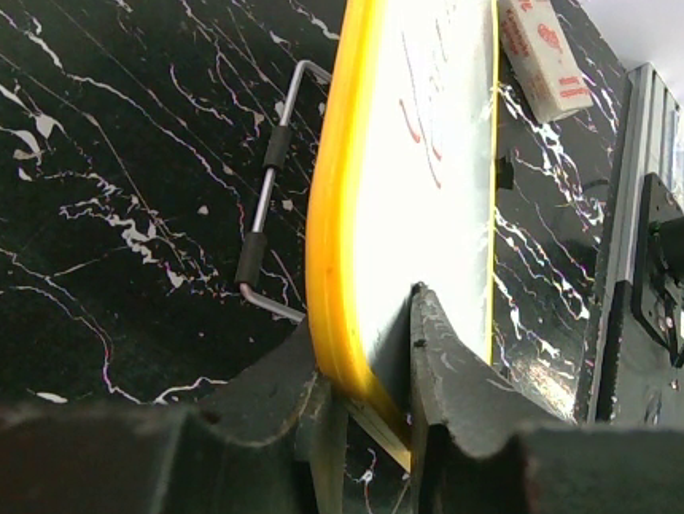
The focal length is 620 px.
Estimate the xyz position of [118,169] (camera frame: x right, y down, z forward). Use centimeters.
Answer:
(-9.5, -3.8, 26.9)

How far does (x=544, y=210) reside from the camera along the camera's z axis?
0.488 meters

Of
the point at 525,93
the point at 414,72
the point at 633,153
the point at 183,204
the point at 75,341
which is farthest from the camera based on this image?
the point at 633,153

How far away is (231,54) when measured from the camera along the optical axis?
327mm

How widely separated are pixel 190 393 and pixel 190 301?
0.039 meters

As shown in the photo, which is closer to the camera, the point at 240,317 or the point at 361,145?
the point at 361,145

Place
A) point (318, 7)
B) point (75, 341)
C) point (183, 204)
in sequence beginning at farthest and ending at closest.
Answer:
point (318, 7), point (183, 204), point (75, 341)

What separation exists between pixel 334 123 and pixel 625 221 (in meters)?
0.540

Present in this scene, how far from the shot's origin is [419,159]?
5.82 inches

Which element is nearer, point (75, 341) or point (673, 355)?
point (75, 341)

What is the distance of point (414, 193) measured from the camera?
0.468 ft

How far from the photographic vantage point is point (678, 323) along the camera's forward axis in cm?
56.2

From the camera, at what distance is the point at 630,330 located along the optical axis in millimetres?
501

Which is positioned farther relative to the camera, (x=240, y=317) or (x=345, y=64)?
(x=240, y=317)

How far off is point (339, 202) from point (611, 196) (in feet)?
1.833

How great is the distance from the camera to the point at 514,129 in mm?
496

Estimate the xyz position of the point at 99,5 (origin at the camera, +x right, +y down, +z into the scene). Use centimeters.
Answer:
(-11.2, -11.6, 28.5)

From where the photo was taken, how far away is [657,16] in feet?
2.362

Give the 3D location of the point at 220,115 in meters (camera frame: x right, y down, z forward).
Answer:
(-0.060, -0.071, 0.311)

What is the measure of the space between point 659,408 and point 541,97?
278mm

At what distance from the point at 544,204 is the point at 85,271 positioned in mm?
363

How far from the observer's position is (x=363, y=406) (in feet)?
0.333

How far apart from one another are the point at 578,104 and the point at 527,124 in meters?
0.056
